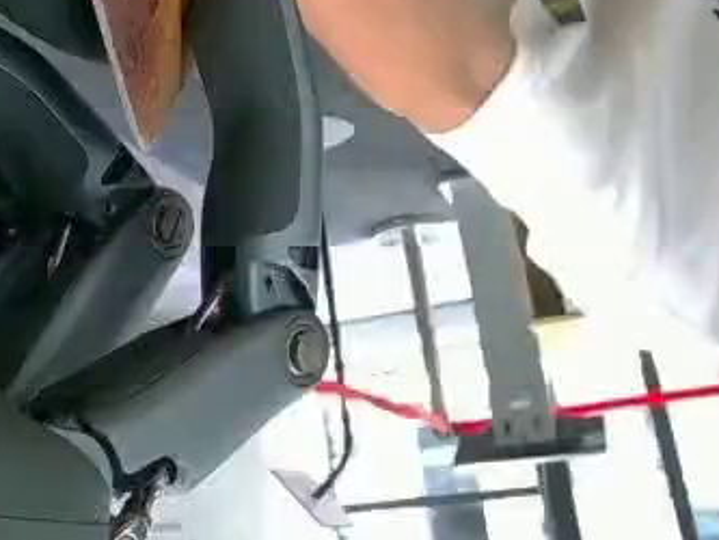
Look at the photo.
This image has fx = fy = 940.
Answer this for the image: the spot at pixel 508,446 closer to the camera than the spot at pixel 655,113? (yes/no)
no
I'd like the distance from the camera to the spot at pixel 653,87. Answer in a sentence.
From the lens, the spot at pixel 653,87 is about 67.1 centimetres away.
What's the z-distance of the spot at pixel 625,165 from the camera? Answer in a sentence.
Measured from the camera, the spot at pixel 625,165 is 66.0 centimetres away.
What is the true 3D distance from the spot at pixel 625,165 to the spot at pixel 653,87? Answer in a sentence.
The distance from the spot at pixel 625,165 to the spot at pixel 653,87 is 6.1 centimetres.
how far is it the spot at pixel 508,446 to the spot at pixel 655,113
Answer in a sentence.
Going straight from the spot at pixel 508,446 to the spot at pixel 655,113 covers 268.7 centimetres.
